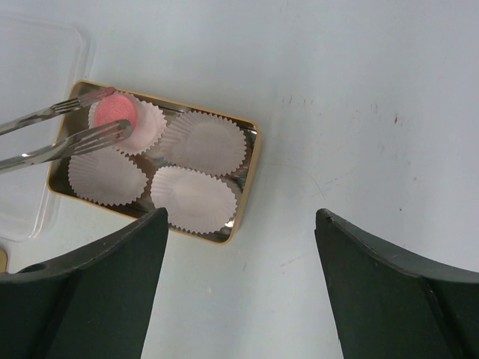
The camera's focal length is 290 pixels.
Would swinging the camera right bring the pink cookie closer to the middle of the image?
no
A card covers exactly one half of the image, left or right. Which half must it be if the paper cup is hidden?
left
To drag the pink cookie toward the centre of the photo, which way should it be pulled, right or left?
right
